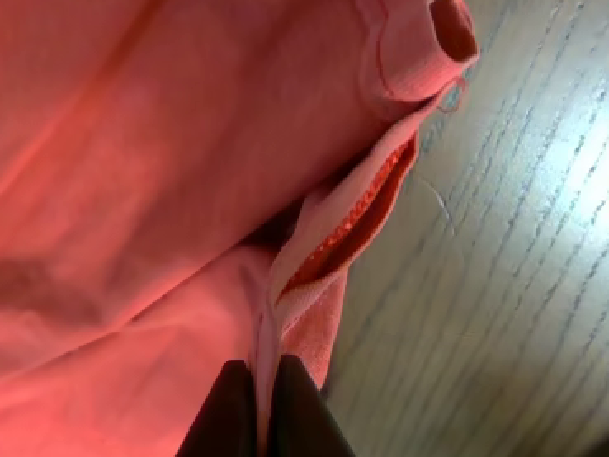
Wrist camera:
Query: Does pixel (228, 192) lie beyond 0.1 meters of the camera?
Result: Yep
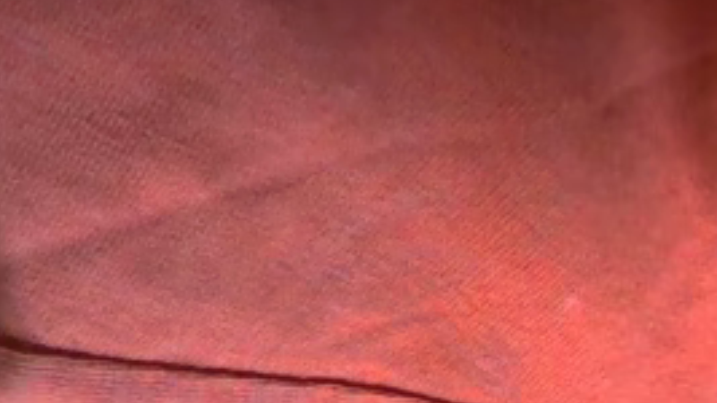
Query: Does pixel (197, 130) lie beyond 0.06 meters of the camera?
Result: Yep
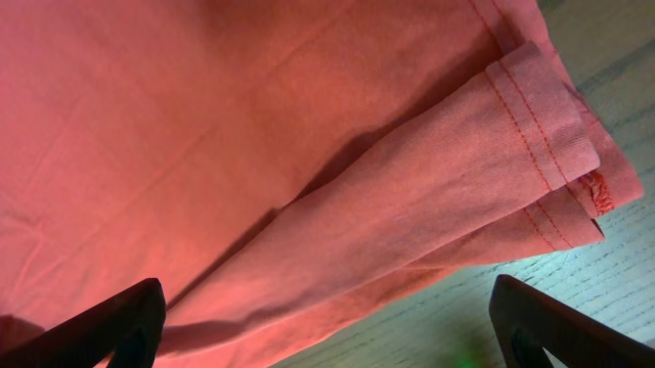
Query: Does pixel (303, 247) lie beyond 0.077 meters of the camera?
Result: Yep
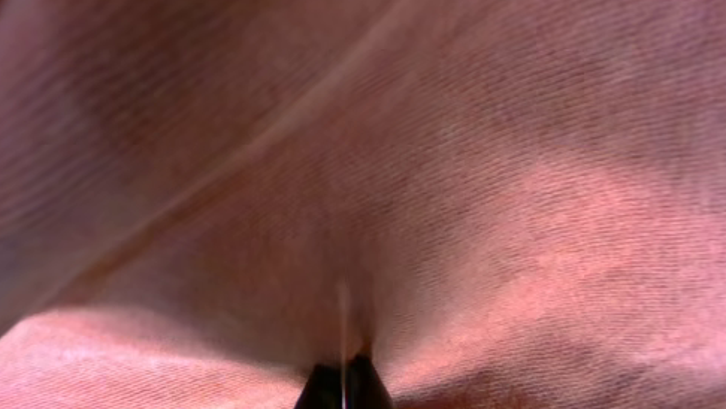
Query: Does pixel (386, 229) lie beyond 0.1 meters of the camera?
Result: Nope
